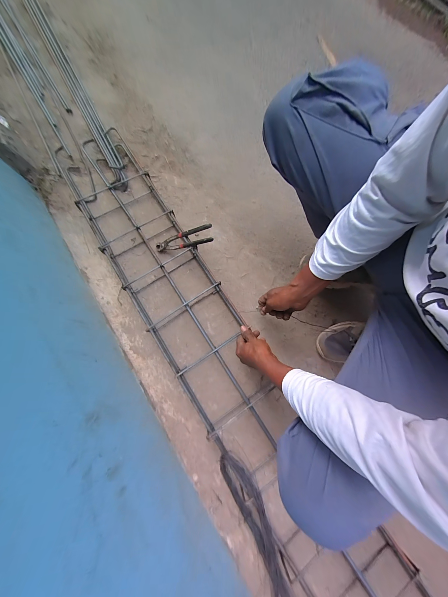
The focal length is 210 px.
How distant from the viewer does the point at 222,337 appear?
0.65m

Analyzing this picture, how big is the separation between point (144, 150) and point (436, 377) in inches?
41.38

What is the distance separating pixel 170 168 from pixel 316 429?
0.91 meters

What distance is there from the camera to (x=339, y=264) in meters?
0.39

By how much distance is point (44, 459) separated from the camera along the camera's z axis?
28.4 cm

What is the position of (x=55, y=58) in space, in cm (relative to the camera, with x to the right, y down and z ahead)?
(-69.4, -99.2, 87.2)

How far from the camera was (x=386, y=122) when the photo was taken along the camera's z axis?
335 millimetres

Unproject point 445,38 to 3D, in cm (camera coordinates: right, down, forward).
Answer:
(86.2, -101.2, 82.1)

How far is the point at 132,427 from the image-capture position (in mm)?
471

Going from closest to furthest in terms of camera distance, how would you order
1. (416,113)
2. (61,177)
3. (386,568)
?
(416,113) → (386,568) → (61,177)

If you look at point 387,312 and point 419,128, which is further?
point 387,312

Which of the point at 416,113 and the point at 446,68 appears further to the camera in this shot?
the point at 446,68

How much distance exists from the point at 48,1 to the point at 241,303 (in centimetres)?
164.0

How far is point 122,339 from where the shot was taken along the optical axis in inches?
25.34

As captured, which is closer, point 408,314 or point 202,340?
point 408,314

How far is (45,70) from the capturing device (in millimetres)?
865

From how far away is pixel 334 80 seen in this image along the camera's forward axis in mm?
325

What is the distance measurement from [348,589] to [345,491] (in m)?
0.49

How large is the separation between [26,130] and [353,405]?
4.259 ft

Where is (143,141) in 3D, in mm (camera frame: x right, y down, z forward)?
(-318, -619, 831)

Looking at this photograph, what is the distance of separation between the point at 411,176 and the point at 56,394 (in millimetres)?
593

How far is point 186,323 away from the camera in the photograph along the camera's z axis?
2.168 ft

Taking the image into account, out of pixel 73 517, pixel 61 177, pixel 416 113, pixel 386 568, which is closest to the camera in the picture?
pixel 73 517
